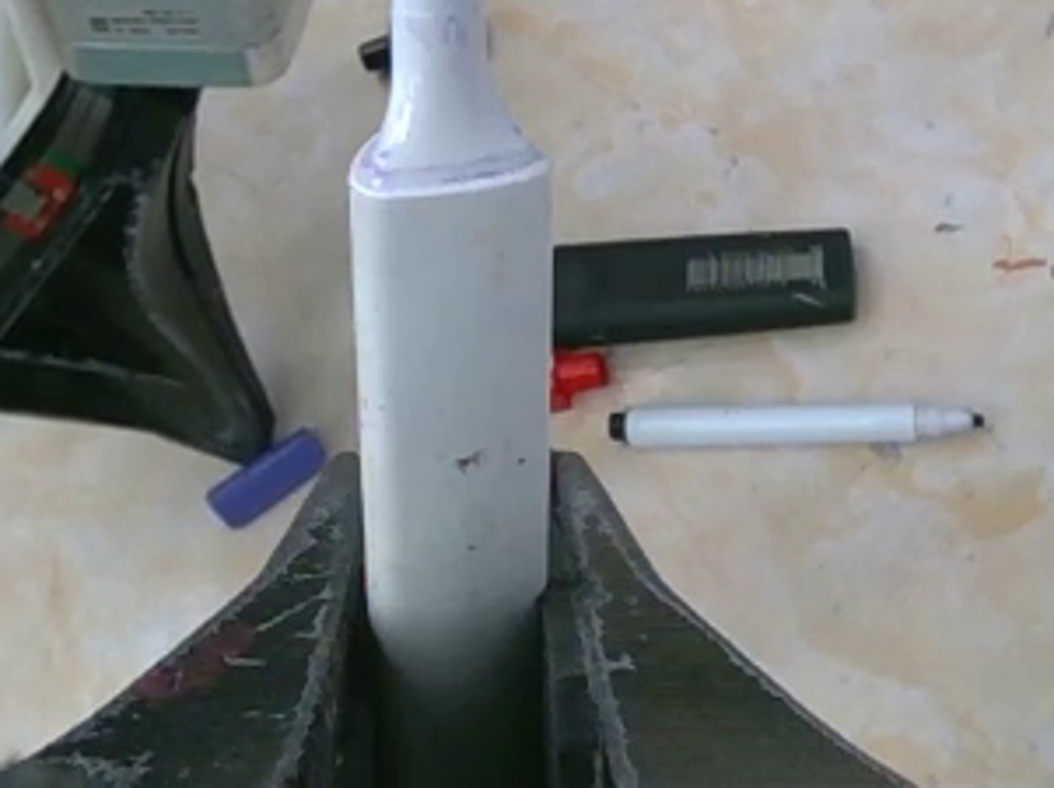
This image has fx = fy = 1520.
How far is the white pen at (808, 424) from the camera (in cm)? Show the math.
Physical size ≈ 8.4 cm
Opposite edges: (610, 428), (985, 421)
Size in pixels = √((985 - 610)² + (428 - 421)²) = 375 px
Distance from the camera = focal length · physical size / size in pixels = 1520 · 8.4 / 375 = 34.0 cm
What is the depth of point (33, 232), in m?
0.290
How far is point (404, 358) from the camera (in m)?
0.095
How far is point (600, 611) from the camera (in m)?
0.102
